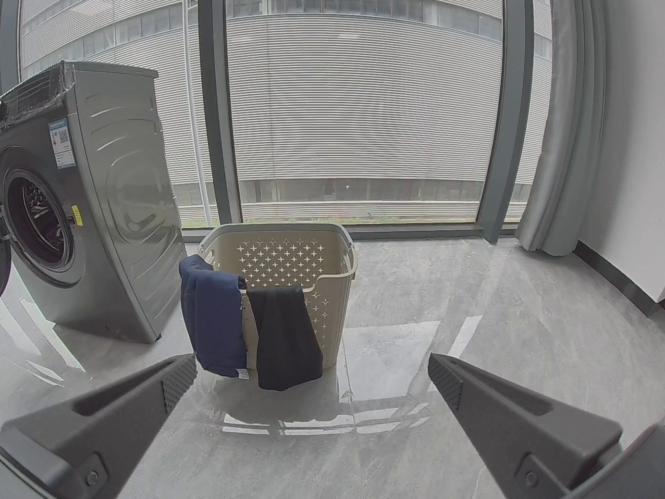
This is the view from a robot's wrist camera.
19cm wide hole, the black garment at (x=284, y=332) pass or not Yes.
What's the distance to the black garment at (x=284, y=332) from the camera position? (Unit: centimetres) Approximately 50.6cm.
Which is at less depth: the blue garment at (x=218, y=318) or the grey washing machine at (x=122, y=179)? The blue garment.
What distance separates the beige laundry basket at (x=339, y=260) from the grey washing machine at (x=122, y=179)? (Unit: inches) Approximately 25.8in.
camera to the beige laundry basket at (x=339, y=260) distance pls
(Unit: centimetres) Approximately 70.7cm.
